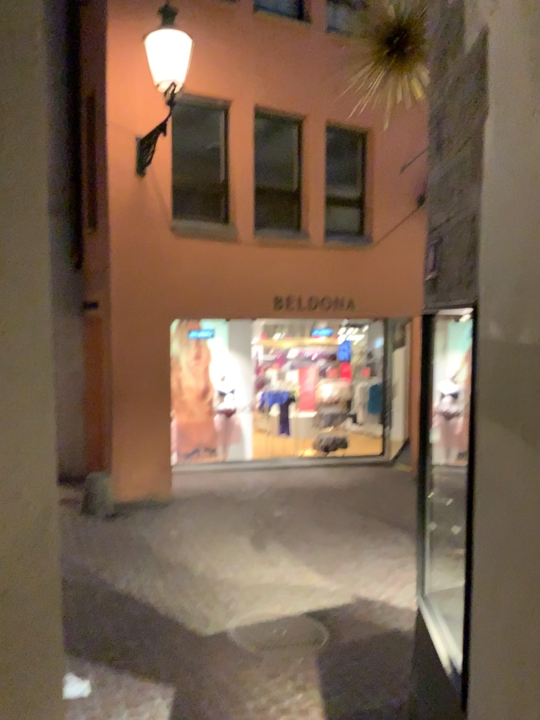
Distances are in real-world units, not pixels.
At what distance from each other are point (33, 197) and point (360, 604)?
13.3 ft

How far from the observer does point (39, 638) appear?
166 centimetres

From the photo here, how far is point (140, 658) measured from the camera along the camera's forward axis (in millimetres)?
3693

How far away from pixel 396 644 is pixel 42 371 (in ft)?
11.2

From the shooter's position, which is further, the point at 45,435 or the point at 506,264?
the point at 506,264

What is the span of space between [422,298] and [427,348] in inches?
11.7

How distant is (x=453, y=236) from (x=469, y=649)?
1.53m

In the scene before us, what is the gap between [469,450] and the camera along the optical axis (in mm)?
1965

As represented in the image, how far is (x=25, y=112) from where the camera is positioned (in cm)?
156

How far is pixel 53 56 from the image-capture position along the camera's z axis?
172 cm

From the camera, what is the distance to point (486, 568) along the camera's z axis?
1817 millimetres

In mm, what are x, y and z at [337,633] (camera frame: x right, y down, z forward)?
(478, 1954, 4176)

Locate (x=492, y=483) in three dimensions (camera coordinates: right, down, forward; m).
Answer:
(0.68, 0.40, 1.83)

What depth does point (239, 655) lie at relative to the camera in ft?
12.5

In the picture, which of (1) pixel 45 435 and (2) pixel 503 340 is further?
(2) pixel 503 340

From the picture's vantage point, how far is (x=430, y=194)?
261 centimetres

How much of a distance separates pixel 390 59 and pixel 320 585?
13.0 feet

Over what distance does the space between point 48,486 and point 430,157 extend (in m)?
2.00

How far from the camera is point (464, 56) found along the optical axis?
215cm

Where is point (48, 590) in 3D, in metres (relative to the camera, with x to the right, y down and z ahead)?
(-0.63, 0.68, 1.71)
